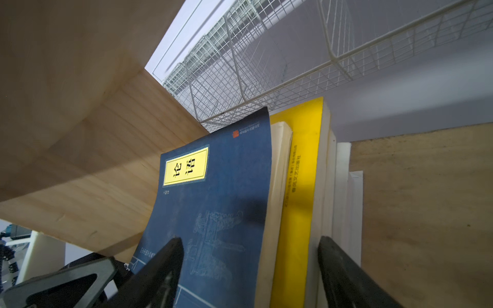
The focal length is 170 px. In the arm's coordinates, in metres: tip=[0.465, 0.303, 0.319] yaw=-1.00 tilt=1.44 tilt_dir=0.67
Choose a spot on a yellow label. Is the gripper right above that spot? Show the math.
Yellow label: at (186, 167)
Spot straight below the gripper: (247, 246)
Offset right in the image ~ -0.066 m
Offset up in the image ~ 0.090 m
Image right, in the arm's axes = (cos(yaw), sin(yaw)) = (cos(-1.00), sin(-1.00)) = (0.540, -0.841)
Image up, in the arm's axes = (-sin(yaw), cos(yaw)) = (0.841, 0.540)
Move = offset right * image right + offset up * image up = -0.066 * (0.540, -0.841) + 0.090 * (0.841, 0.540) = (0.040, 0.104) m
Goal = tip + move = (0.465, 0.303) + (0.040, 0.104) = (0.505, 0.407) m
Distance to move = sqrt(0.040**2 + 0.104**2) = 0.111 m
Lined up (within 0.02 m)? 0.111 >= 0.02, so no
